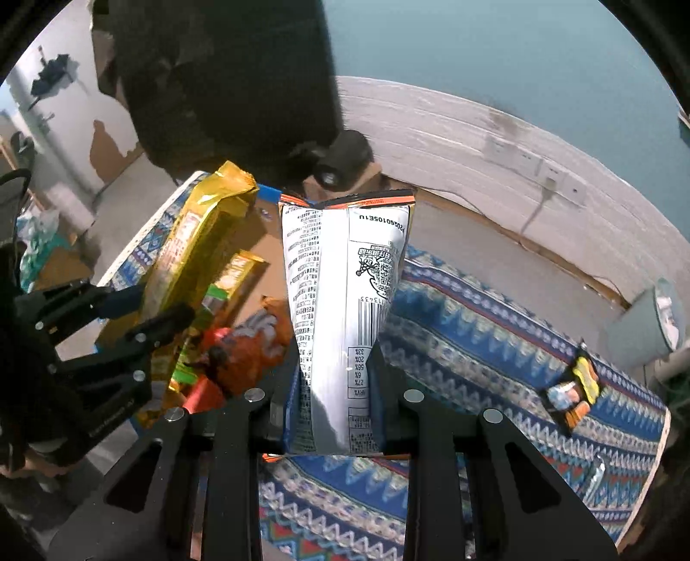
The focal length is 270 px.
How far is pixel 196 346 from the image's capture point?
293mm

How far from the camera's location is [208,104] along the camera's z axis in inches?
17.86

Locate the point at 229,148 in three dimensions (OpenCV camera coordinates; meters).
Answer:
(-0.264, -0.332, 0.577)

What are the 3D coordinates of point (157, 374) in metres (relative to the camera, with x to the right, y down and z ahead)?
(-0.134, 0.072, 0.161)

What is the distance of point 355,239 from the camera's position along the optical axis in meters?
0.121

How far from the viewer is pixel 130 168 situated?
1644mm

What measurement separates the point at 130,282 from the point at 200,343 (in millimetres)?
288

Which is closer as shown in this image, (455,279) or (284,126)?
(455,279)

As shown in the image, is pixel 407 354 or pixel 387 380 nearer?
pixel 387 380

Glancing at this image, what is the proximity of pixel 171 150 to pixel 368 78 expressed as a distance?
0.616 m

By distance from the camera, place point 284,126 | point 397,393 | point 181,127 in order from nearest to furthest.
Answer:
point 397,393
point 181,127
point 284,126

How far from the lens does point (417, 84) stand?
0.572m

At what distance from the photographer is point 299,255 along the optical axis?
12.2cm

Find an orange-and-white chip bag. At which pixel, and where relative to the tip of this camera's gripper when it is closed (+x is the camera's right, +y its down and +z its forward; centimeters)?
(345,281), offset (0.4, -3.6, -1.7)

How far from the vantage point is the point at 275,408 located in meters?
0.073

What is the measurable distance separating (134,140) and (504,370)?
8.990 ft

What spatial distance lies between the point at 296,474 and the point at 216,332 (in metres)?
0.190

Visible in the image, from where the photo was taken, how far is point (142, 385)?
0.100 metres

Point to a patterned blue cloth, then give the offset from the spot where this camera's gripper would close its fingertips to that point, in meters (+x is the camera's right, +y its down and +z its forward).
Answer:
(475,328), offset (0.167, 0.022, 0.153)
